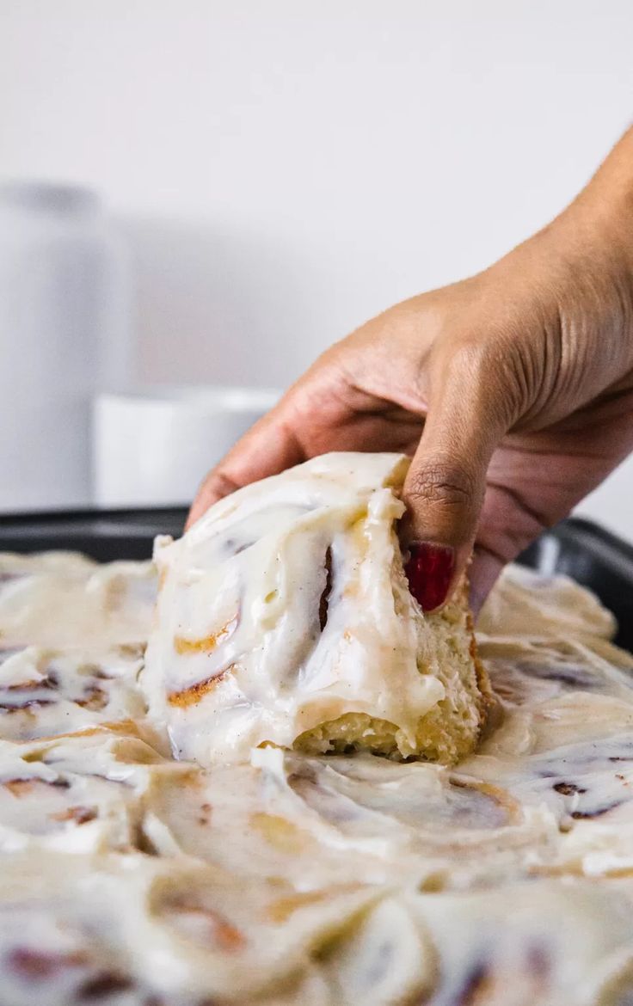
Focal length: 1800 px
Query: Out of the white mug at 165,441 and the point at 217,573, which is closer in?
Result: the point at 217,573
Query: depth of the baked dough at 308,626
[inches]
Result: 19.0 in
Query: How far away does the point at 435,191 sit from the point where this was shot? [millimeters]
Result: 980 mm
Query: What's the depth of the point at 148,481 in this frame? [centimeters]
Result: 80.5 cm
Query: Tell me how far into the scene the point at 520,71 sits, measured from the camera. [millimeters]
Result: 944 mm
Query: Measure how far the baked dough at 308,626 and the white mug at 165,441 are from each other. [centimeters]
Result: 31.9 cm
